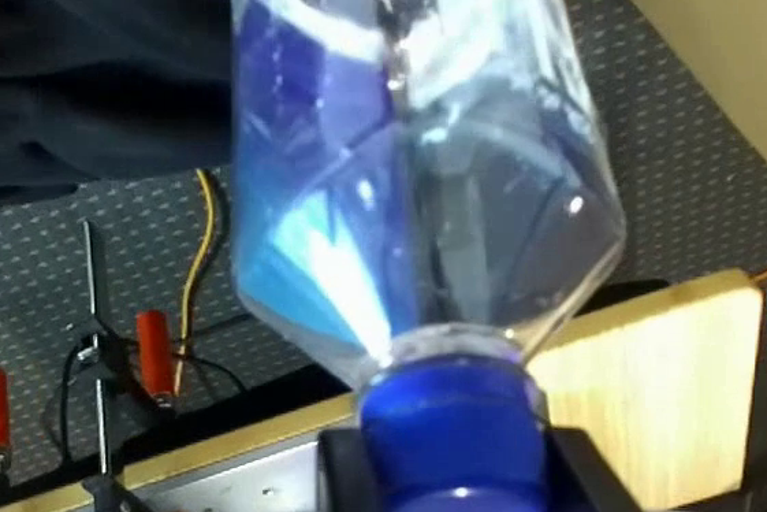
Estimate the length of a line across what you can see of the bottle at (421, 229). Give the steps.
Actual size ≈ 7.1 cm
Endpoints: (233, 229), (625, 229)
Size in pixels = 625 − 233 = 392 px
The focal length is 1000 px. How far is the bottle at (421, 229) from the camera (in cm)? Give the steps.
Distance = focal length × actual size ÷ size in pixels = 1000 × 7.1 ÷ 392 = 18.1 cm
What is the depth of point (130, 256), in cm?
143.9
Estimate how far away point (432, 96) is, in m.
0.168
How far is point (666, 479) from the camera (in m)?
0.712
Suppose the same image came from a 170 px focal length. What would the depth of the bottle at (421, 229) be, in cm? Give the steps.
Distance = focal length × actual size ÷ size in pixels = 170 × 7.1 ÷ 392 = 3.1 cm
